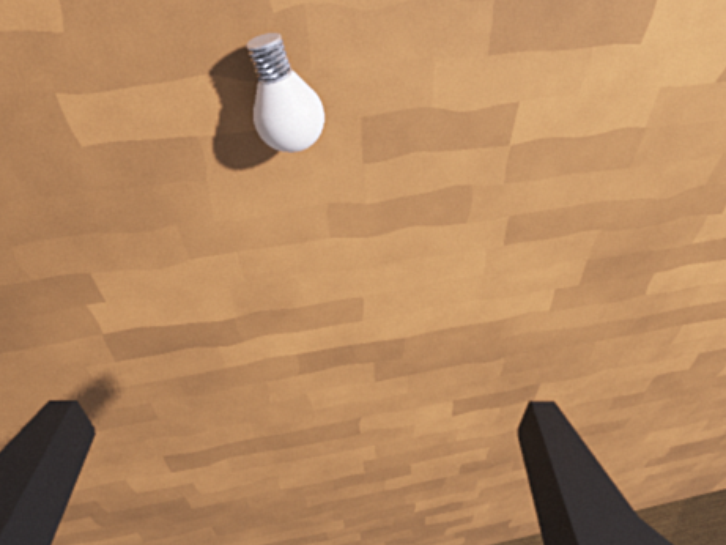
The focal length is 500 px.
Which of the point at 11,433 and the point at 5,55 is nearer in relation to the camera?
the point at 5,55

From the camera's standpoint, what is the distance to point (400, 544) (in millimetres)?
514

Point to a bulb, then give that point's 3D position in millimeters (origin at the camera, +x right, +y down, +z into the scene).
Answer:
[282,98], at (-26, -58, 166)

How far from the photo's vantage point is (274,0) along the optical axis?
16.5 centimetres

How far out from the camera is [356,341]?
0.287 metres

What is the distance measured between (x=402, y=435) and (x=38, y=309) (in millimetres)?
249

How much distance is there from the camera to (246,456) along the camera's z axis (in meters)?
0.343

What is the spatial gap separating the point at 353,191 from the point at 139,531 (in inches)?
13.07

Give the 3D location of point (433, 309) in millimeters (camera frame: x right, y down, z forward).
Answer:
(40, 21, 282)

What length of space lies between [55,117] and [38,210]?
0.042 metres

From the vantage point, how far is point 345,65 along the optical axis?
0.183m

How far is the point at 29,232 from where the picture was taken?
0.661 ft

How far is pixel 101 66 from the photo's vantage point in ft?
0.550

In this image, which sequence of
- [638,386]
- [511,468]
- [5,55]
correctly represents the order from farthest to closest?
[511,468], [638,386], [5,55]

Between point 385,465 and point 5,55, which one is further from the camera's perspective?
point 385,465

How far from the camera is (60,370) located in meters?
0.255

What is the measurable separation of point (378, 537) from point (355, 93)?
0.447 m

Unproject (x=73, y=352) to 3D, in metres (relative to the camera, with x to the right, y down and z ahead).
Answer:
(-0.144, 0.040, 0.249)
